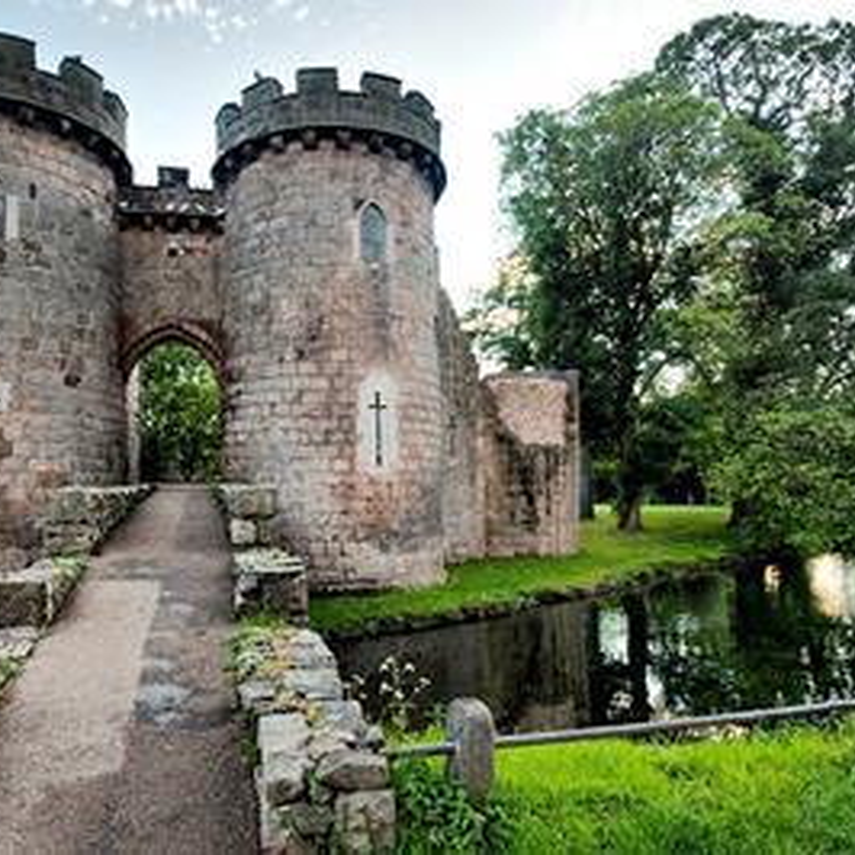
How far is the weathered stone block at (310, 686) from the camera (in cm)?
466.8
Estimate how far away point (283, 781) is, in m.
3.345
